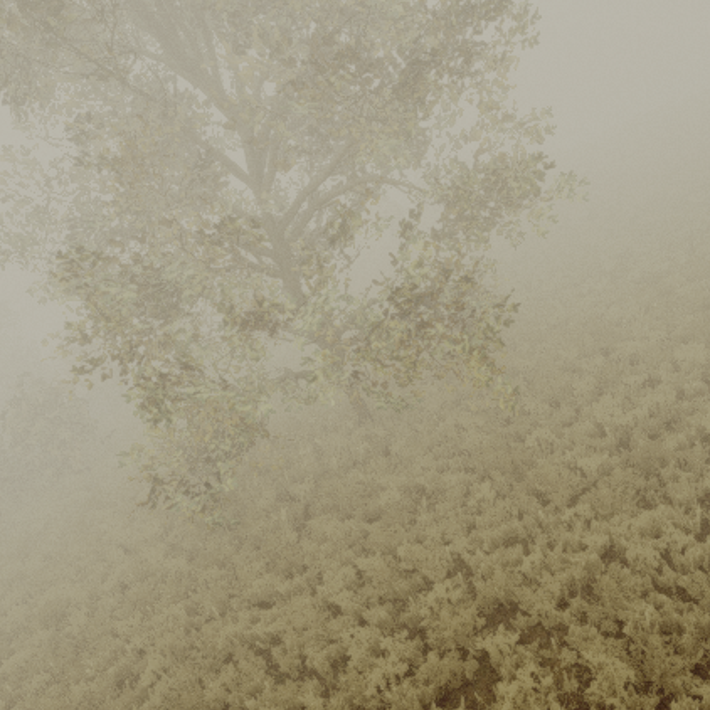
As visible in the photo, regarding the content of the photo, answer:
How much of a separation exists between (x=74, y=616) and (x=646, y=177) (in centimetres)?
2870

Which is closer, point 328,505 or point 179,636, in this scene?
point 179,636

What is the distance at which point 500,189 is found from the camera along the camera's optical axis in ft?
37.2

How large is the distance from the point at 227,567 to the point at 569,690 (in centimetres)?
680

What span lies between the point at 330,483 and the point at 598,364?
21.1ft

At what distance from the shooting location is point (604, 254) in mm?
18440

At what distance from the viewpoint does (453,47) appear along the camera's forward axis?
979 cm

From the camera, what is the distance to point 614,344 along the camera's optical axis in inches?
476

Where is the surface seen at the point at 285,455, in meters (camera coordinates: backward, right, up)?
(-14.28, -1.84, -2.75)

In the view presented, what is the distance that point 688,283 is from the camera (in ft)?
46.9

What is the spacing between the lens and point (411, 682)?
6.64 m

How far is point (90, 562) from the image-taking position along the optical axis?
44.0 ft

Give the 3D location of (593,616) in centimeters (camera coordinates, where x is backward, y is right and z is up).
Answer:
(-652, 313, -344)

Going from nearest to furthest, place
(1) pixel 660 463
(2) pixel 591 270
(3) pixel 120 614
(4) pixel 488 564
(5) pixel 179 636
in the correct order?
(4) pixel 488 564 < (1) pixel 660 463 < (5) pixel 179 636 < (3) pixel 120 614 < (2) pixel 591 270

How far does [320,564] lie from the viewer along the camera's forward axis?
9914 mm

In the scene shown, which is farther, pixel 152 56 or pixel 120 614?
pixel 152 56

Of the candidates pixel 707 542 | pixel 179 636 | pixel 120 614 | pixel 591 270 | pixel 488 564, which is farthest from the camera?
pixel 591 270

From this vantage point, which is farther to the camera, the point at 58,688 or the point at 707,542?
the point at 58,688

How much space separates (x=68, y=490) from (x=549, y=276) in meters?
18.6

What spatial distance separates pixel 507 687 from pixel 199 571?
24.7 feet

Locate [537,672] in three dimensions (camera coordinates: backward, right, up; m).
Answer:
(-5.69, 2.11, -3.67)

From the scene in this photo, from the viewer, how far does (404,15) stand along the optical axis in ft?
31.6

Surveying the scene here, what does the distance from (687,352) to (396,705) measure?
871cm
